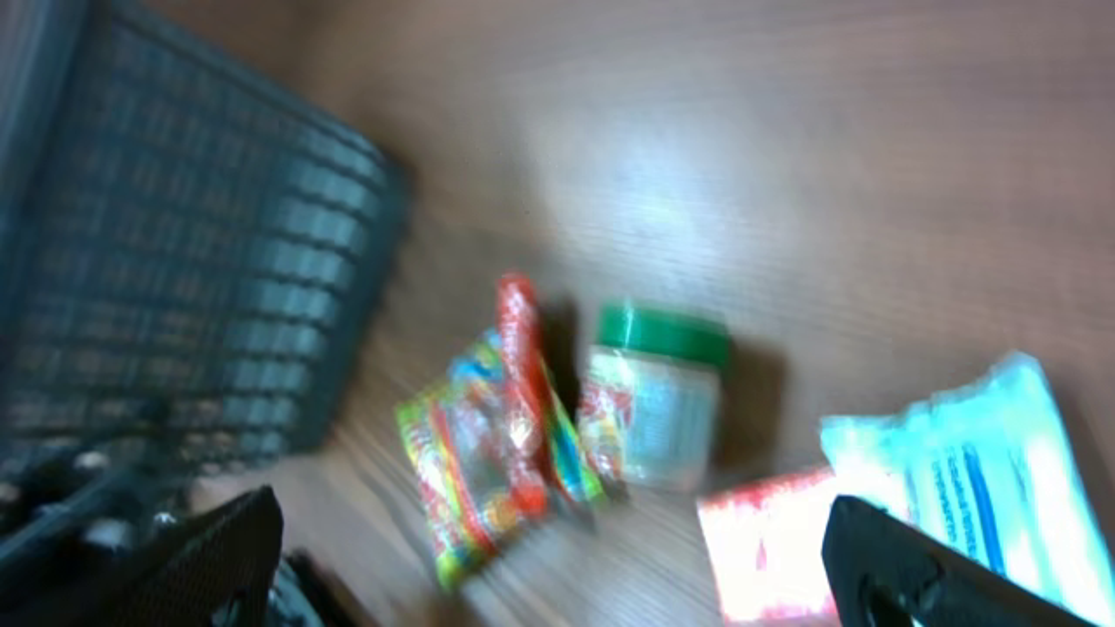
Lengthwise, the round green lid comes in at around 7 cm.
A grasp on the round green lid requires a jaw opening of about 2 cm.
